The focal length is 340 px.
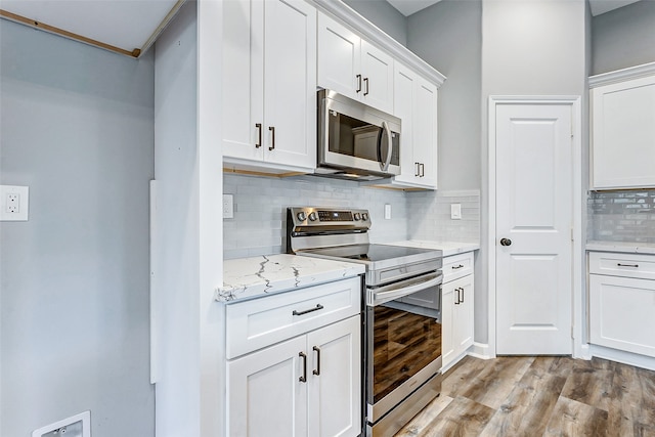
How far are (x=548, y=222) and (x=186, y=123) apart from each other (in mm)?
2783

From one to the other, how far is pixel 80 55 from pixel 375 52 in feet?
5.37

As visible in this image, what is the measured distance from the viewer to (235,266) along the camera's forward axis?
1.54m

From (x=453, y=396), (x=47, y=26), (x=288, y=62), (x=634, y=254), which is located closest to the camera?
(x=47, y=26)

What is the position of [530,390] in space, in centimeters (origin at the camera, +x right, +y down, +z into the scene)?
(133, 112, 220)

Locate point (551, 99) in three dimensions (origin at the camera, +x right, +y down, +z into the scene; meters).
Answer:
(1.81, -0.96, 2.73)

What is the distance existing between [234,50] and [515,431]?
2341 mm

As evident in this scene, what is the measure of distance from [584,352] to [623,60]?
2614mm

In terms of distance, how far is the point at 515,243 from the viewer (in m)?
2.77

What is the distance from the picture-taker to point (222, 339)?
44.1 inches

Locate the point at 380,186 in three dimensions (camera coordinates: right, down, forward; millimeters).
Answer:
(421, -253, 2689)

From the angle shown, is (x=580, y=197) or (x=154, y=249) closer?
(x=154, y=249)

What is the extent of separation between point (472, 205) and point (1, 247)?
288 cm

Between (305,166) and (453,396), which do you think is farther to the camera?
(453,396)

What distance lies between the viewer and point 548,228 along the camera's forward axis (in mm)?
2742

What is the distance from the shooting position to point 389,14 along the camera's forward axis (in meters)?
3.09

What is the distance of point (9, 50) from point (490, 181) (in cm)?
292

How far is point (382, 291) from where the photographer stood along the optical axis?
162 centimetres

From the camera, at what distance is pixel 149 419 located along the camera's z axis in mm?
1470

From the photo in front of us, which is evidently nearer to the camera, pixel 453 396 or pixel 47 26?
pixel 47 26

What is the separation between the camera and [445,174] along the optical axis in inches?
118

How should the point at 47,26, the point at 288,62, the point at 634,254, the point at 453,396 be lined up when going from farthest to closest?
the point at 634,254 > the point at 453,396 > the point at 288,62 > the point at 47,26

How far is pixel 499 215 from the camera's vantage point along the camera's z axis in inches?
109
